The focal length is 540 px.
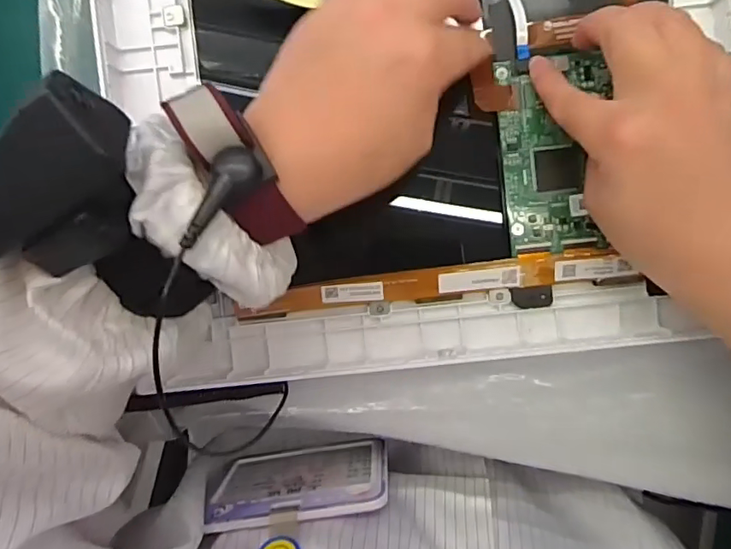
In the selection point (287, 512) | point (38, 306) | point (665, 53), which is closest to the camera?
point (38, 306)

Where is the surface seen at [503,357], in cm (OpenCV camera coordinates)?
(6.7, 4.0, 26.0)

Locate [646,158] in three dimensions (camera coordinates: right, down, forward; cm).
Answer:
(10.6, -4.4, 20.0)

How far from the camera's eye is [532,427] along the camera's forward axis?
28.2 cm

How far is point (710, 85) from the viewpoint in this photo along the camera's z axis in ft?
0.678

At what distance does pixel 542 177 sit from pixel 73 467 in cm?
23.9

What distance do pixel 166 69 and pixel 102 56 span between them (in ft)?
0.096

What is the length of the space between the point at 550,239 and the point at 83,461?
22.6cm

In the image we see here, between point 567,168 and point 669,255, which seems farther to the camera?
point 567,168

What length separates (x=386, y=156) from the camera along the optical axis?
0.660 feet

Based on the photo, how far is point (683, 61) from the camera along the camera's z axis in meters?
0.205

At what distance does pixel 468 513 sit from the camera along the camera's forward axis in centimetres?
27.5

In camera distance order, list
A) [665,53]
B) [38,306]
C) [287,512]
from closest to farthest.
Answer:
[38,306]
[665,53]
[287,512]

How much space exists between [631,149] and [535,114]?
0.066 metres

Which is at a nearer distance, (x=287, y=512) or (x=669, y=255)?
(x=669, y=255)

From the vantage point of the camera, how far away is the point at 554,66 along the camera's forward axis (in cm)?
24.9

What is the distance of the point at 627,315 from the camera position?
26.9cm

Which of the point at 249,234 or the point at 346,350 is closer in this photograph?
the point at 249,234

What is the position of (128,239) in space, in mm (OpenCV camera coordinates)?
(-80, -12, 183)

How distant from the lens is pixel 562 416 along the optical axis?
0.910 feet

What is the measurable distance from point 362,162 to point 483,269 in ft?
0.315

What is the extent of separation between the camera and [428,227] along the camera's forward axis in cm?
54.2

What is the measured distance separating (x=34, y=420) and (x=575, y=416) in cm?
24.1
